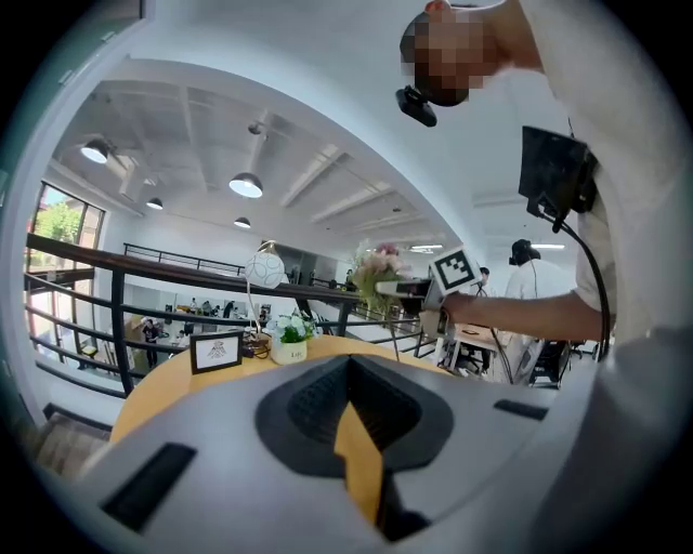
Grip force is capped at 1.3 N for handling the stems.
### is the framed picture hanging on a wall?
no, it's on the table

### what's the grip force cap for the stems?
1.3 N

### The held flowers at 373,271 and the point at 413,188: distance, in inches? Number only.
57.7

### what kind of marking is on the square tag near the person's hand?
black and white fiducial-style pattern

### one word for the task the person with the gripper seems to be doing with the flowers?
arranging

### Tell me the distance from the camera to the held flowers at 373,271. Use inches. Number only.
13.5

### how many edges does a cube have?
12 edges

